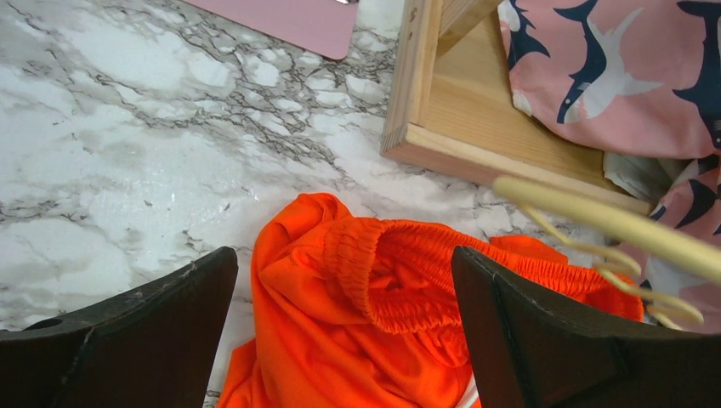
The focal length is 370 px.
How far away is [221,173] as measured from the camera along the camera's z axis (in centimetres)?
28.9

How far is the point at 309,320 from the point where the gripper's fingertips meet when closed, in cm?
12.5

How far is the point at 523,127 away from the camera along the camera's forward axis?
1.314 feet

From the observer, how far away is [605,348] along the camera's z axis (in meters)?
0.058

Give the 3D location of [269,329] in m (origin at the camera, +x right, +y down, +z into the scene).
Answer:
(-0.064, 0.082, 0.250)

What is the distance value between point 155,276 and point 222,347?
0.072 meters

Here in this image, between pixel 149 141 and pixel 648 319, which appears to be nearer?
pixel 149 141

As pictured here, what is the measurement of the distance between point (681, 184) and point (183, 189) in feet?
1.542

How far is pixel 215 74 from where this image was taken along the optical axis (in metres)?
0.294

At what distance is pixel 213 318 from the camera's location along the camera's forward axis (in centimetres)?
12.4

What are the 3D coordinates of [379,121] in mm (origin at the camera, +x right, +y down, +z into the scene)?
(15, -81, 344)

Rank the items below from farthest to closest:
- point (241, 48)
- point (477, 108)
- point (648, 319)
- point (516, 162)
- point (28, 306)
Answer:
point (648, 319), point (477, 108), point (516, 162), point (241, 48), point (28, 306)

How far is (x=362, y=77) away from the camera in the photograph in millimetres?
342

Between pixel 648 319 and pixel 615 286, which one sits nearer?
pixel 615 286

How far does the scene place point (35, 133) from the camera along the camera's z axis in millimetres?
248

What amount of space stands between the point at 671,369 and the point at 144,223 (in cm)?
29.6

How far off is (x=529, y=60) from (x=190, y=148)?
0.337 m

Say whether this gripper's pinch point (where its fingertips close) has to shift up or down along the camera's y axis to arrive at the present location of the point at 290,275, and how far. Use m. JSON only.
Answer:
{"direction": "down", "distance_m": 0.026}

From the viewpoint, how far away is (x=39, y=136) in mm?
248

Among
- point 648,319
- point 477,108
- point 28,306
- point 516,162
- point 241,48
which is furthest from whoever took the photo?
point 648,319

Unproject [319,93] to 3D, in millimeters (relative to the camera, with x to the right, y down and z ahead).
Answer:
(-40, -102, 325)

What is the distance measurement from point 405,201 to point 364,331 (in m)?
0.128

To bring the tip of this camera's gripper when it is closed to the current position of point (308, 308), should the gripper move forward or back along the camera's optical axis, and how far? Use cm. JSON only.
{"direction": "forward", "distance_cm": 10.2}

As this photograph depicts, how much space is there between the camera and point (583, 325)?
2.73 inches

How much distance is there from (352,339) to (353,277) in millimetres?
67

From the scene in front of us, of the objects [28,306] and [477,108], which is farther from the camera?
[477,108]

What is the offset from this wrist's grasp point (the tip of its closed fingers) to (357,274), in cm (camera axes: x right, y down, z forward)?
(0.3, 2.3, 8.1)
